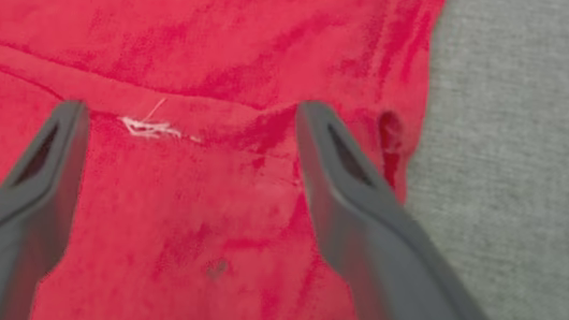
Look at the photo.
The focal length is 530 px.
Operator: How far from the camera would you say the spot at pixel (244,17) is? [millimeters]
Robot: 166
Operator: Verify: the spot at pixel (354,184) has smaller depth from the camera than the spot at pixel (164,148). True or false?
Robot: true
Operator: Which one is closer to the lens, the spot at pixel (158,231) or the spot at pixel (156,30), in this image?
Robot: spot at pixel (158,231)
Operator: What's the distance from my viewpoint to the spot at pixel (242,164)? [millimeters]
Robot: 151
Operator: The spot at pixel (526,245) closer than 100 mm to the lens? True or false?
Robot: false
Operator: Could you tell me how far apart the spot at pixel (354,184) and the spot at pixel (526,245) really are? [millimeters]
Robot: 80
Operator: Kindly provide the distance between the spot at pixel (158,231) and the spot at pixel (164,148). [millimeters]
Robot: 25
